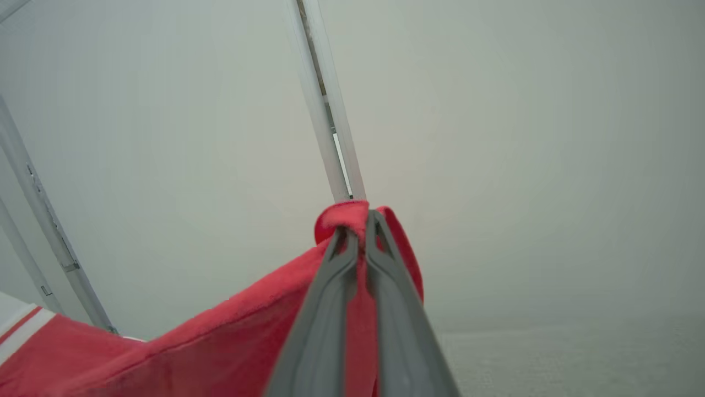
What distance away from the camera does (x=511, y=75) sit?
0.508 metres

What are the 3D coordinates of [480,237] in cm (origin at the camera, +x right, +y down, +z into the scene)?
(27.9, 9.0, 60.0)

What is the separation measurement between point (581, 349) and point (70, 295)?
4.573ft

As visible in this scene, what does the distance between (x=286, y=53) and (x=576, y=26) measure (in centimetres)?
55.8

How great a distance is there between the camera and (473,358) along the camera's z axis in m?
0.335

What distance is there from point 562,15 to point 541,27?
38 mm

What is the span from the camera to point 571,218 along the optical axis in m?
0.549

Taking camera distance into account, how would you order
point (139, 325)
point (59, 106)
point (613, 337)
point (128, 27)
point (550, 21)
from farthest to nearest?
point (139, 325) > point (59, 106) > point (128, 27) > point (550, 21) > point (613, 337)

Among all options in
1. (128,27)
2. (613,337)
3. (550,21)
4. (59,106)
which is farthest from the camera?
(59,106)

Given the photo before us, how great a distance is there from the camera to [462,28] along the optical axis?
0.507 metres

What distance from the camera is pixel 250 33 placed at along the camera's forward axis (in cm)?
60.5

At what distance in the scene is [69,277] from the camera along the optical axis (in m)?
0.907

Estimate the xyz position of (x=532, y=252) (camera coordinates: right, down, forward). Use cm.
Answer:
(38.5, 11.9, 58.3)

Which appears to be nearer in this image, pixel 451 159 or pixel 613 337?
pixel 613 337

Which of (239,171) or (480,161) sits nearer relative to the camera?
(480,161)

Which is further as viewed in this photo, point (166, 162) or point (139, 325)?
point (139, 325)

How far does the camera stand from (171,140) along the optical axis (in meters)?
0.722

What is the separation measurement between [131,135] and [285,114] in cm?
47.0

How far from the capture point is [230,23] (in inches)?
23.91

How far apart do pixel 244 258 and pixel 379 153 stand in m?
0.487

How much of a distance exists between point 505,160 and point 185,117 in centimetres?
76.5

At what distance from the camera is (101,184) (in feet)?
2.674

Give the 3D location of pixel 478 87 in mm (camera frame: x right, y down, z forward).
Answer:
(243, -211, 526)
